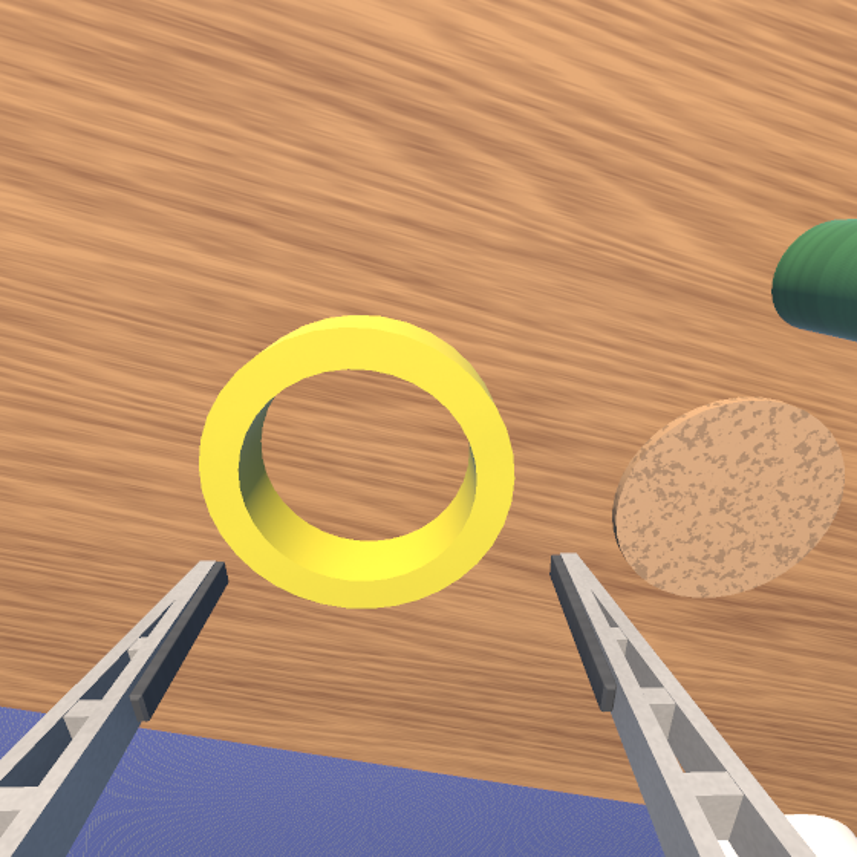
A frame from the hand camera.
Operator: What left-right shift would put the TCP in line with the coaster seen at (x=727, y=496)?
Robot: right 12.3 centimetres
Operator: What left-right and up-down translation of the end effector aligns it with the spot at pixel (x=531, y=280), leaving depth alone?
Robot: right 4.3 centimetres and up 6.0 centimetres
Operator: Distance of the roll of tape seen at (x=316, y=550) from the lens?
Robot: 17.7 centimetres
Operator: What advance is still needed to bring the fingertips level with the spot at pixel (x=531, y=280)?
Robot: 6.9 centimetres
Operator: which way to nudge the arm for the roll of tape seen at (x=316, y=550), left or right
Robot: left
